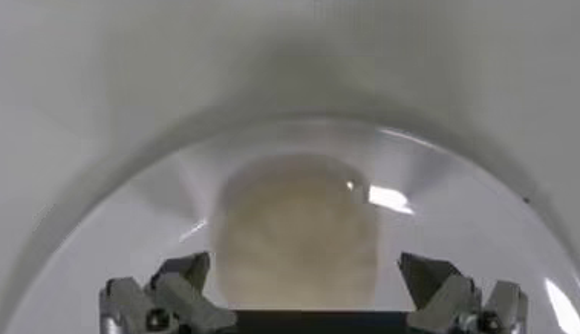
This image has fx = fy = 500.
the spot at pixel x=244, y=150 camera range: 24 centimetres.
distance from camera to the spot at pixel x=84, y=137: 25 centimetres.
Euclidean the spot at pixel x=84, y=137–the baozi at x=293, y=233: 12 centimetres.
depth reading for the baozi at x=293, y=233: 26 centimetres.
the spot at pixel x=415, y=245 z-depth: 27 centimetres.
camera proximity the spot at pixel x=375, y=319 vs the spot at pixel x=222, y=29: The spot at pixel x=375, y=319.
